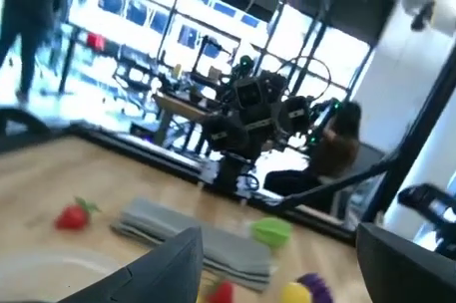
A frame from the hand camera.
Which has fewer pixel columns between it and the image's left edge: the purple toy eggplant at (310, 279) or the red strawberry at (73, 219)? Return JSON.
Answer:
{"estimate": "the red strawberry"}
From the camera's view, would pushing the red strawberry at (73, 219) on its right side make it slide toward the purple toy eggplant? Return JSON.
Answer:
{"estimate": "no"}
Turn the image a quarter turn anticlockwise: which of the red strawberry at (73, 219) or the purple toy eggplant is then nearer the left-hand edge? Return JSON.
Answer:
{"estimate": "the red strawberry"}
